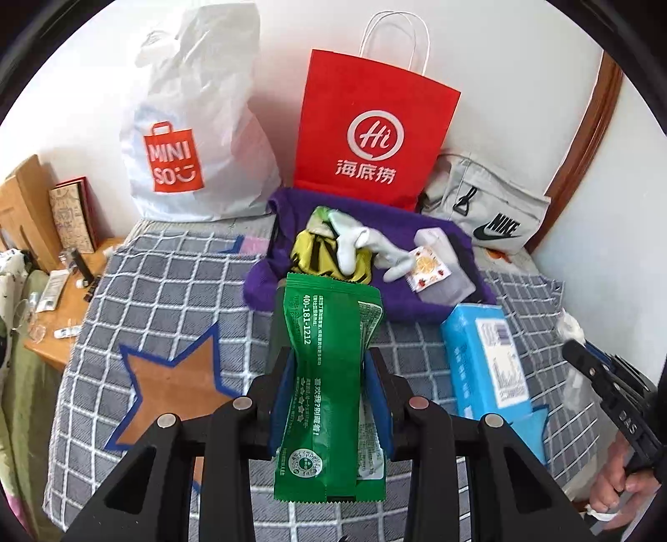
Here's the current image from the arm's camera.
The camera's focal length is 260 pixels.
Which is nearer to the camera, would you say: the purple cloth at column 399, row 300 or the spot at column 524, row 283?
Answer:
Closer: the purple cloth at column 399, row 300
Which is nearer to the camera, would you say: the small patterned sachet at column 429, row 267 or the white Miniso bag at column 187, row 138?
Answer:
Closer: the white Miniso bag
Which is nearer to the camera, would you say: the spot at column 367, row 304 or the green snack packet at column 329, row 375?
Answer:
Closer: the green snack packet at column 329, row 375
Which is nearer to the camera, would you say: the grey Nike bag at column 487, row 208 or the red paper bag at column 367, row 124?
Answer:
Closer: the red paper bag
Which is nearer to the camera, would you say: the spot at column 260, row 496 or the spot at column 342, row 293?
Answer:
Closer: the spot at column 342, row 293
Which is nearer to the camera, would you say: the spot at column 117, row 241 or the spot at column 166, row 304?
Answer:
Closer: the spot at column 166, row 304
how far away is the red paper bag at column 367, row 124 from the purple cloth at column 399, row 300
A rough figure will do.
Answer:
The distance is about 26 cm.
